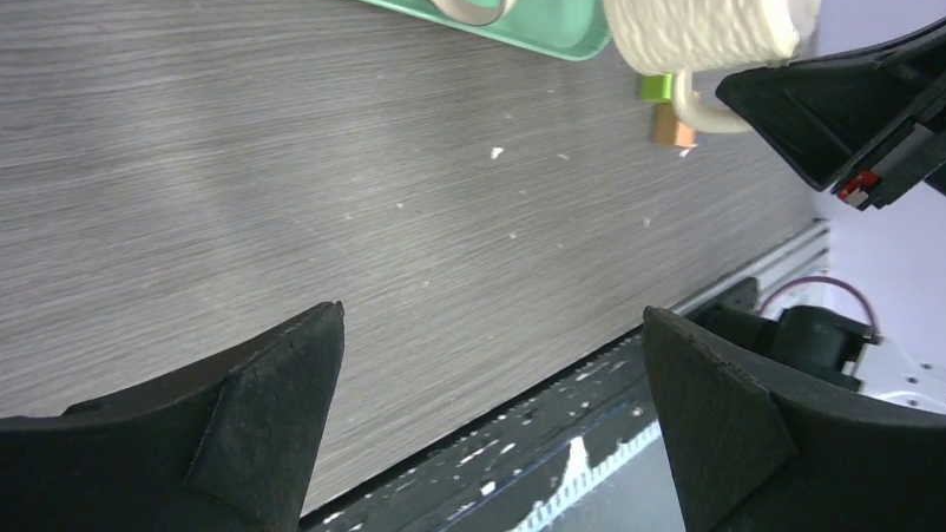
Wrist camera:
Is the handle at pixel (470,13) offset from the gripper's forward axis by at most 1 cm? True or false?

False.

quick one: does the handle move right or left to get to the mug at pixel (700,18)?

right

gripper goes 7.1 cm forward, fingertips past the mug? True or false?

False.

